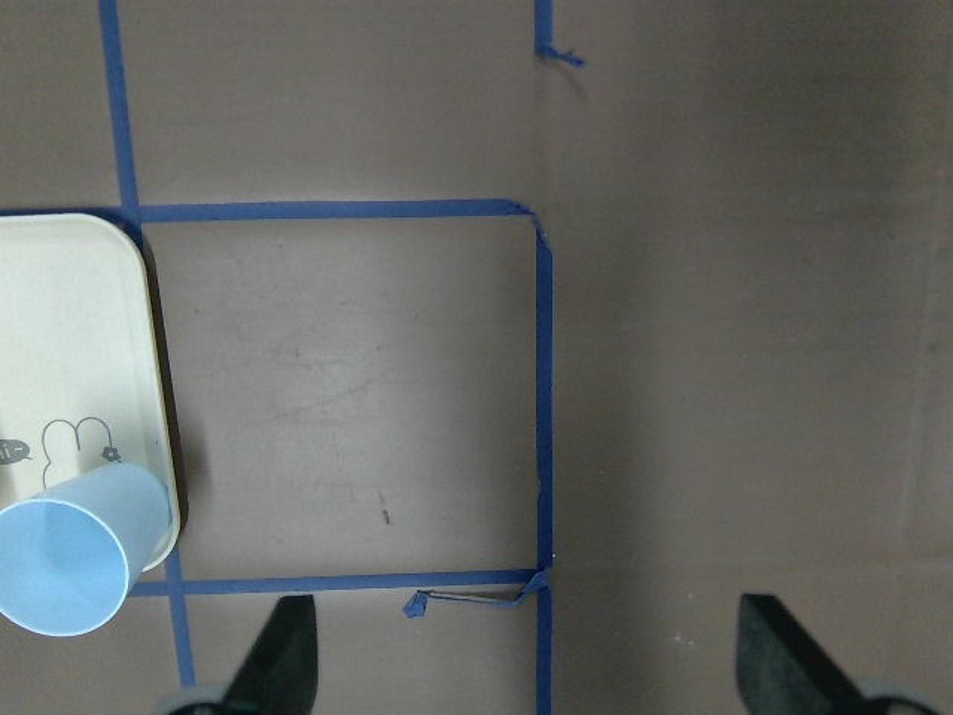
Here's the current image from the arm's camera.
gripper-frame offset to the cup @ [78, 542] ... left 26 centimetres; down 8 centimetres; forward 24 centimetres
